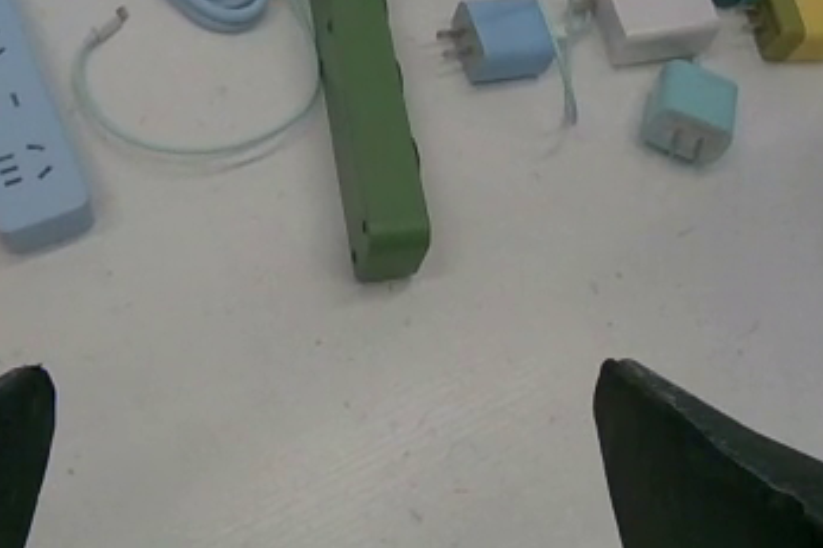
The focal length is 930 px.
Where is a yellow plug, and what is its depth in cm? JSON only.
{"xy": [802, 20], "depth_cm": 51.9}
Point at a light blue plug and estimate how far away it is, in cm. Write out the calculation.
Position in the image: (691, 103)
Edges: (677, 157), (706, 69)
Size in the image = sqrt((706 - 677)**2 + (157 - 69)**2) = 93 px
Actual size ~ 4.9 cm
Depth = focal length * actual size / size in the image = 930 * 4.9 / 93 = 49.0 cm
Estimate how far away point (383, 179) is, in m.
0.412
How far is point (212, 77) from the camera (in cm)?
47.8
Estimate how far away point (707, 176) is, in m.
0.494
